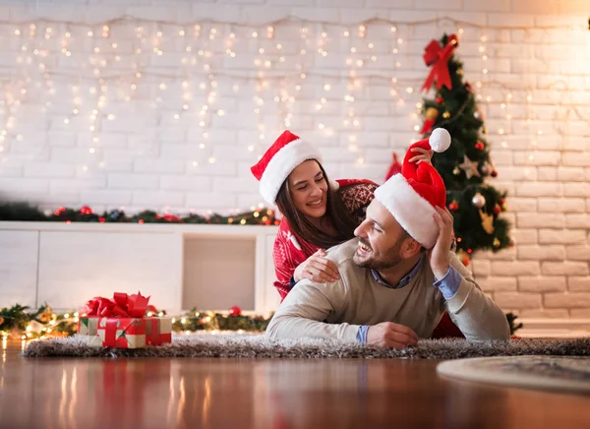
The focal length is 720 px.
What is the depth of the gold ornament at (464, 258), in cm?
418.4
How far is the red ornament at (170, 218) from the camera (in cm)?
445.1
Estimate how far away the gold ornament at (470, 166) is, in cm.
428.5
